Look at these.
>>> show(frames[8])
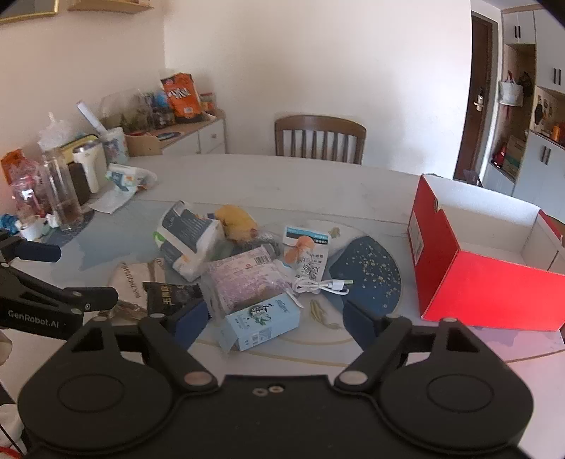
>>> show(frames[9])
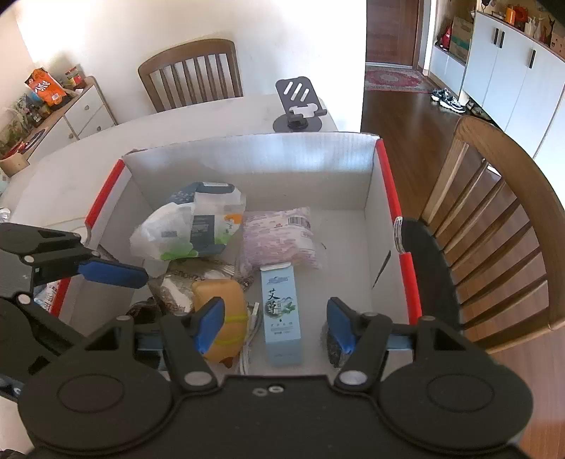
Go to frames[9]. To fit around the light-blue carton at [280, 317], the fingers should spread 3.0 centimetres.
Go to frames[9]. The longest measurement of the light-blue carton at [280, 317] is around 9.1 centimetres.
